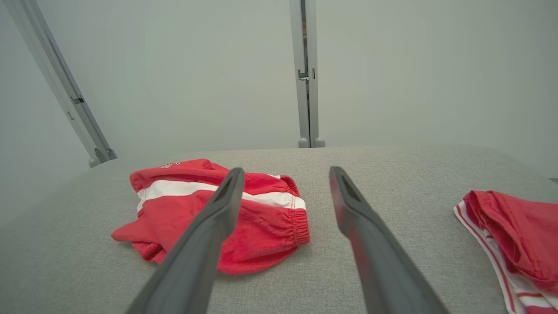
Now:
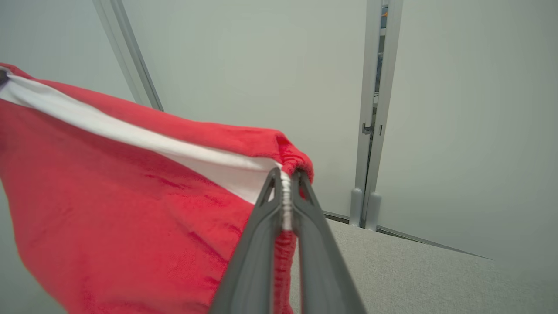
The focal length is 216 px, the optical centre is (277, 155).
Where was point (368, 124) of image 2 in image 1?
[302, 70]
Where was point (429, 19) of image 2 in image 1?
out of view
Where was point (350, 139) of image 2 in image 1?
[289, 89]
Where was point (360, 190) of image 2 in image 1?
[306, 139]
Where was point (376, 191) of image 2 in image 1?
[320, 136]
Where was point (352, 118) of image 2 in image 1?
[287, 68]
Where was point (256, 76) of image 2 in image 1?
[191, 38]
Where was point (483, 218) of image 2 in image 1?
[405, 138]
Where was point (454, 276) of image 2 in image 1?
[390, 152]
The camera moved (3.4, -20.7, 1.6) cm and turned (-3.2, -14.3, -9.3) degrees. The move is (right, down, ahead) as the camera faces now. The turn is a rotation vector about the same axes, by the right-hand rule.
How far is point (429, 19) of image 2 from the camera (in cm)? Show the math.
Same point in image 1: out of view, so can't triangulate
Depth ~ 48.8 cm
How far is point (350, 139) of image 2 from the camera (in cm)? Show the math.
Same point in image 1: (289, 89)
Lens distortion: small
Without the rotation = (289, 89) rotated by (3.2, 14.3, 9.3) degrees = (358, 79)
Disparity in y = 79 - 139 = -60 px
Pixels from centre = 79 - 155 = -76 px
Depth = (focal length * move down - pixels from centre * move ahead) / disparity = (216 * (-20.7) - (-76) * 1.6) / (-60) = (-4471.2 - (-121.6)) / (-60) = -4349.6 / (-60) = 72.5 cm
